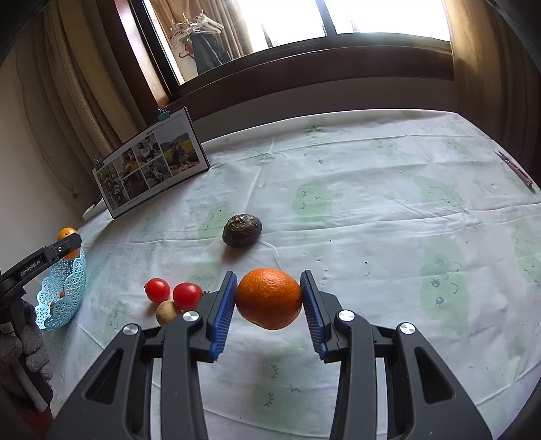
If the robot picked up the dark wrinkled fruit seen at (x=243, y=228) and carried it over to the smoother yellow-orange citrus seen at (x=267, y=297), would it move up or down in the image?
Down.
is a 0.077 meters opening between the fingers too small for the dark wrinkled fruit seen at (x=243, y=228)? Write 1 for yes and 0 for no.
0
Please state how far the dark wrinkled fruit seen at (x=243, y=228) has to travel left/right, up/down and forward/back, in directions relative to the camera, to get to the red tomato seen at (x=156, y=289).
Left by 0.089 meters, down by 0.062 meters, back by 0.023 meters.
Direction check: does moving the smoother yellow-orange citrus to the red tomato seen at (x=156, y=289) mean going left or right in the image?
Left.
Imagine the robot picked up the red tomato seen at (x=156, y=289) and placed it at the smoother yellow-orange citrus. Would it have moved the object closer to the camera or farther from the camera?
Closer.
